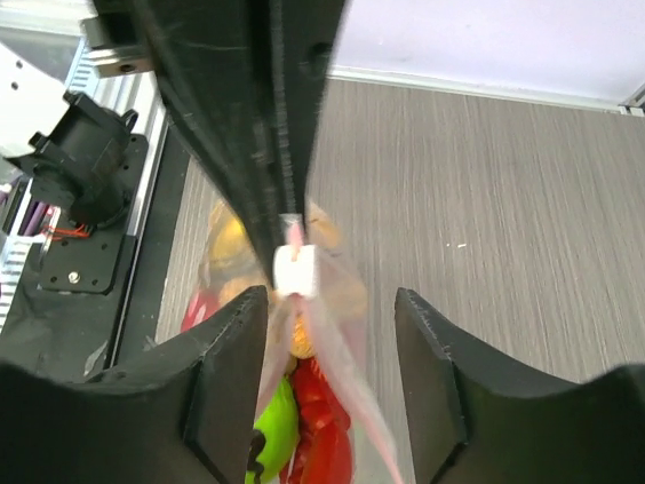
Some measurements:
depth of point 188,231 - 50 cm
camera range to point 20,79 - 34 cm
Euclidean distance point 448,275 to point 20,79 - 44 cm
